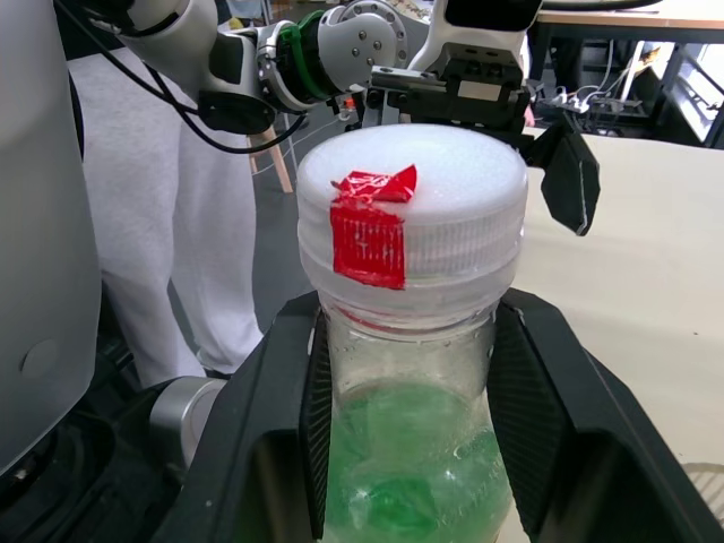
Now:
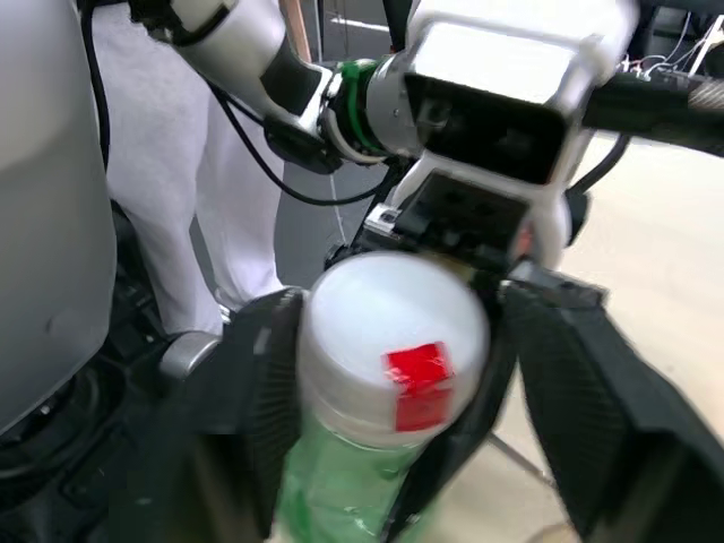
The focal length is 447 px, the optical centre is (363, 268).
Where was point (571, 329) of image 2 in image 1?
on the gripper
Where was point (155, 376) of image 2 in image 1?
[146, 429]
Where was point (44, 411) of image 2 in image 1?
[20, 475]
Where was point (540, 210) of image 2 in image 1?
moved
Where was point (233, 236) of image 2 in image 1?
[212, 289]
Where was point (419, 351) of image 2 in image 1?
moved
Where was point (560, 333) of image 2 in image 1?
on the gripper
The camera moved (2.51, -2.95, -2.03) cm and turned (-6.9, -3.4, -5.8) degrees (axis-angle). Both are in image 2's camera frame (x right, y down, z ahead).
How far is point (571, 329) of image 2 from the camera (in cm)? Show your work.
In image 1: it moves with the camera, so can't triangulate
Depth by eye ≈ 7.1 cm
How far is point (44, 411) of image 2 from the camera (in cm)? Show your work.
In image 1: (20, 475)
Lens distortion: small
Corrected for the turn = (20, 475) rotated by (6.9, 3.4, 5.8) degrees = (58, 375)
Parallax in y = 375 - 411 = -36 px
Pixels from centre = 375 - 268 = 107 px
Depth = (focal length × move down - pixels from centre × move ahead) / parallax = (447 × (-2.95) - 107 × (-2.03)) / (-36) = (-1318.65 - (-217.21)) / (-36) = -1101.44 / (-36) = 30.6 cm
